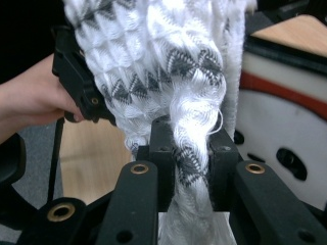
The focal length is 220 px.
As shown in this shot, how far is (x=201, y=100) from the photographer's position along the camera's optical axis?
0.09 metres

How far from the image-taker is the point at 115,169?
1.251 feet

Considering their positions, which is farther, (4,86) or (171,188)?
(4,86)

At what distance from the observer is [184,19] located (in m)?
0.08

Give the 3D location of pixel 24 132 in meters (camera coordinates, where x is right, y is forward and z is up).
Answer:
(-0.813, 1.290, -0.057)

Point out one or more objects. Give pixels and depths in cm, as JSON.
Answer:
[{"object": "white cloth", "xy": [170, 56], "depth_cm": 8.3}]

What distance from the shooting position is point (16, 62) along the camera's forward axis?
119.4 centimetres

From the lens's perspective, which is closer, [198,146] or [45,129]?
[198,146]

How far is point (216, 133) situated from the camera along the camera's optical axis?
0.09 meters

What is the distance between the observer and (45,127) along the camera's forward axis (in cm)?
128.8

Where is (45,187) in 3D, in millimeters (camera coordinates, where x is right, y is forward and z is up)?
(-587, 1099, -323)

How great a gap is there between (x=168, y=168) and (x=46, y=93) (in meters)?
0.19

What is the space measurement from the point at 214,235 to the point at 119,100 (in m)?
0.07

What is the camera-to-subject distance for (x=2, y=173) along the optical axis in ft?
0.97

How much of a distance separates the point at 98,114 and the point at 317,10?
1.61 metres

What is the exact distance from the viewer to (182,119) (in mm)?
85

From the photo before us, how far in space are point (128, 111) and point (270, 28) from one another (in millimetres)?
496
